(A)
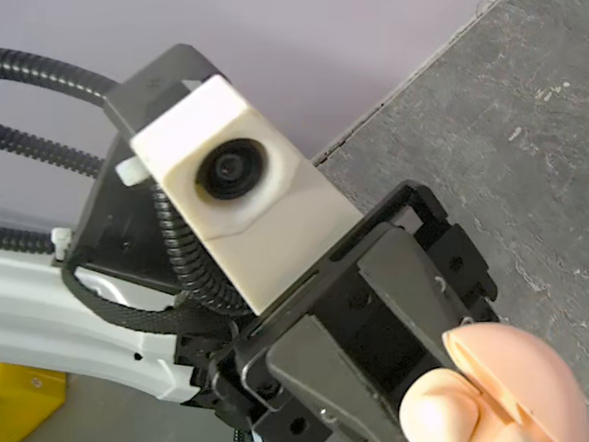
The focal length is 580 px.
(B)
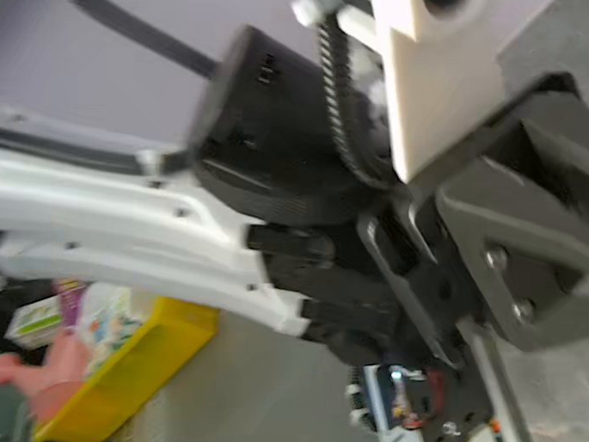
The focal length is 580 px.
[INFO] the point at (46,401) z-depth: 92.1 cm
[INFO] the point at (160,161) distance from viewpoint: 33.8 cm
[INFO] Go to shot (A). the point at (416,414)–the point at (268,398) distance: 7.7 cm
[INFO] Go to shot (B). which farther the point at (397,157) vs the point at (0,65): The point at (0,65)
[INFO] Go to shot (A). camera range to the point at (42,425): 82.5 cm
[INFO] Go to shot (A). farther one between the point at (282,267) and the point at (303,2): The point at (303,2)
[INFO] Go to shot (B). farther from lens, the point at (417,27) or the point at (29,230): The point at (29,230)
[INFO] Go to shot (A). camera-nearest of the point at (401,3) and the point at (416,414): The point at (416,414)
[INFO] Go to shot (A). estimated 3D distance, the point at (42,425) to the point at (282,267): 70.1 cm
